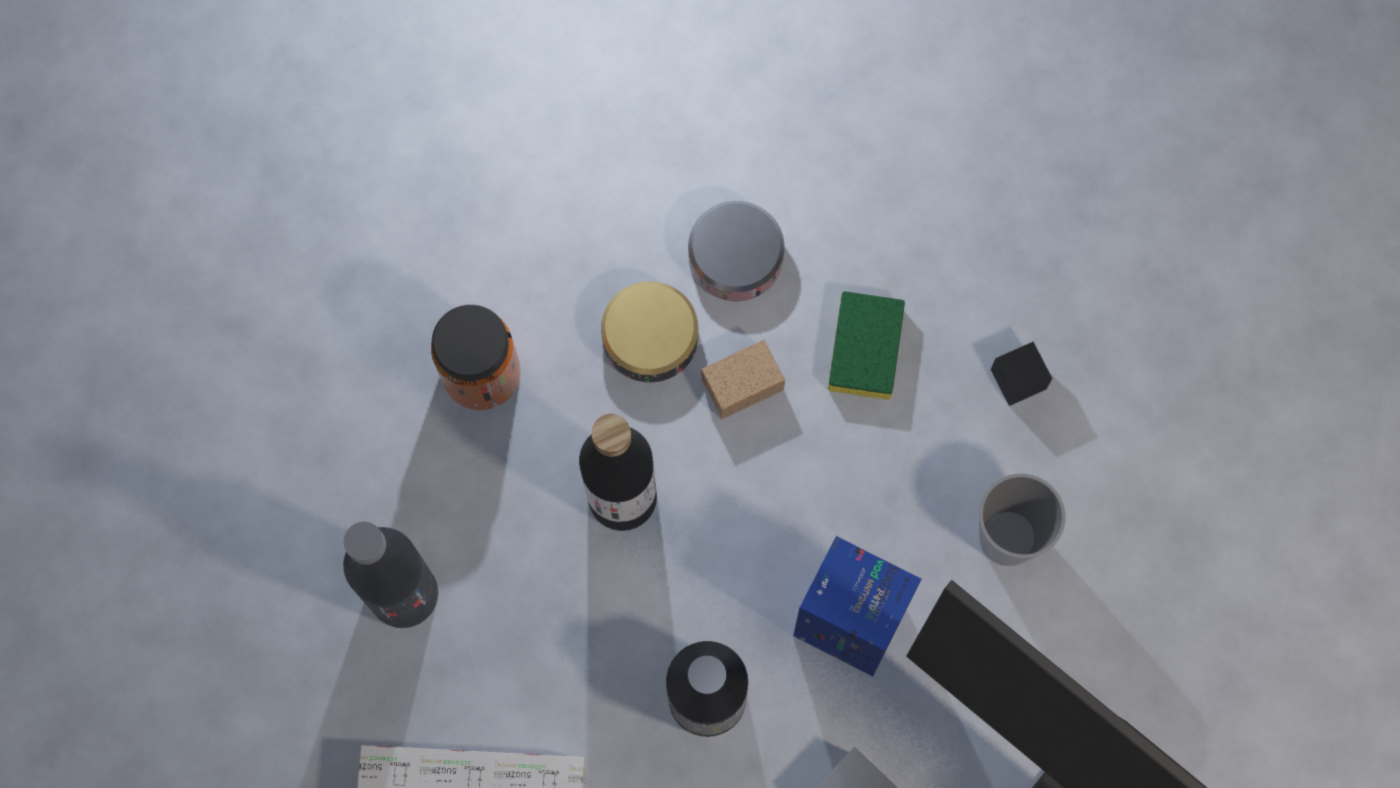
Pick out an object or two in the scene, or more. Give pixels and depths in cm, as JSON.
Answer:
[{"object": "bottle", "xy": [618, 474], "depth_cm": 178.7}, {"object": "can", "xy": [736, 250], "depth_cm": 197.6}]

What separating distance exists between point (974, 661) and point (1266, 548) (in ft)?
1.32

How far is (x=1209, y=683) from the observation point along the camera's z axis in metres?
1.91

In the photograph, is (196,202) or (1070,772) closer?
(1070,772)

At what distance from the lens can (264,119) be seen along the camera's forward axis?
6.718ft

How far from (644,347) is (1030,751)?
478mm

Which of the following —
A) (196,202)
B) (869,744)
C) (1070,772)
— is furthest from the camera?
(196,202)

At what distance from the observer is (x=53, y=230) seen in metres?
2.02

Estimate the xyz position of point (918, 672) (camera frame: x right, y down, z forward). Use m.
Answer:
(0.186, 0.237, 1.914)

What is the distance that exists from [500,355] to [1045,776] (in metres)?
0.57

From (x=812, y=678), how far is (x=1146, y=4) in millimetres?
696

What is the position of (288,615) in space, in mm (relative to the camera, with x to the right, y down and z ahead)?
(-353, 190, 1929)

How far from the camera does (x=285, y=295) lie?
6.575 ft

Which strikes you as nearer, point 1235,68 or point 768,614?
point 768,614

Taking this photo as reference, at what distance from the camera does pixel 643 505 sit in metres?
1.88

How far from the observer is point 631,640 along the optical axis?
75.68 inches

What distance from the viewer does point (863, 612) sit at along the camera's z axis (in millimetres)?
1781

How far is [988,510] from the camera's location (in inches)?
75.17
